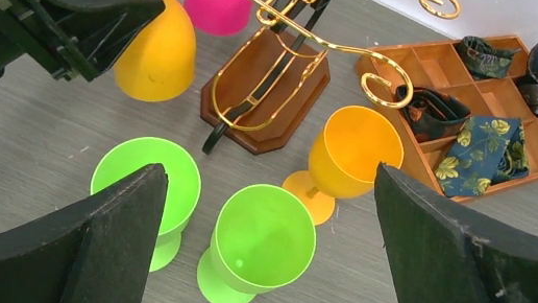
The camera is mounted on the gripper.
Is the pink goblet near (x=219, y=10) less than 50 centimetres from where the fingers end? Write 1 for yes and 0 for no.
1
